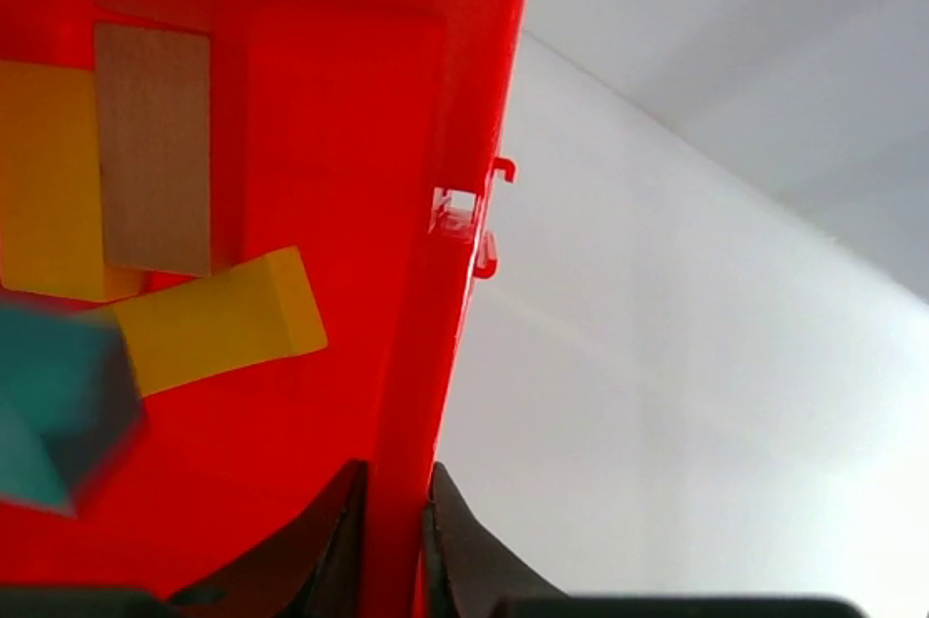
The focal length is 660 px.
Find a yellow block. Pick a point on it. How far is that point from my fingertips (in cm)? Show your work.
Where the fingertips would meet: at (393, 473), depth ~ 14.9 cm
Yellow block: at (47, 174), depth ~ 16.0 cm
Forward = object depth - fingertip depth = 16.0 - 14.9 = 1.1 cm
Right of the fingertips ~ -8.6 cm
Down from the fingertips ~ -7.2 cm
Total distance = sqrt(forward**2 + right**2 + down**2) = sqrt(1.1**2 + (-8.6)**2 + (-7.2)**2) = 11.3 cm
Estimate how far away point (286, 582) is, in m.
0.08
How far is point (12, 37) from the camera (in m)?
0.16
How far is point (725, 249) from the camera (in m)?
0.74
